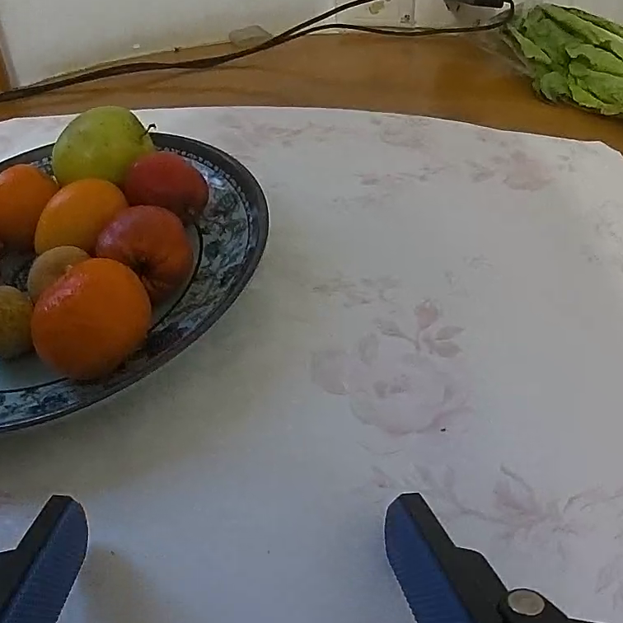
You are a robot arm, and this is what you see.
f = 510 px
Question: Does the orange @ (93, 316) come in narrower than 0.08 metres?
A: No B: Yes
Answer: B

Question: For horizontal centring in the photo, must the orange @ (93, 316) travel left or right?
A: right B: left
Answer: A

Question: To sit in the horizontal centre of the image, should the brown fruit @ (1, 316) move right or left?
A: left B: right
Answer: B

